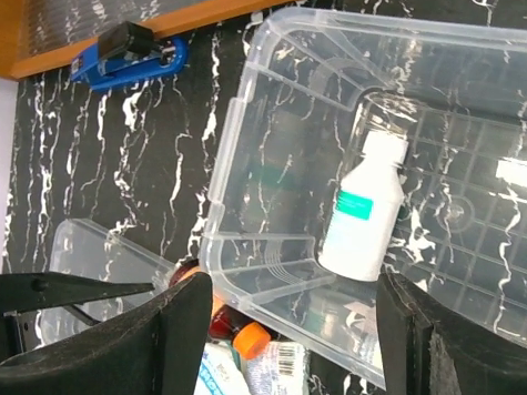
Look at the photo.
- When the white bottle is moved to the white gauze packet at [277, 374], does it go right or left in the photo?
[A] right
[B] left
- [B]
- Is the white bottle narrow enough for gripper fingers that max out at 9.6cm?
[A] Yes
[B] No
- [A]
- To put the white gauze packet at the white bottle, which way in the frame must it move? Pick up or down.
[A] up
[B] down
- [A]
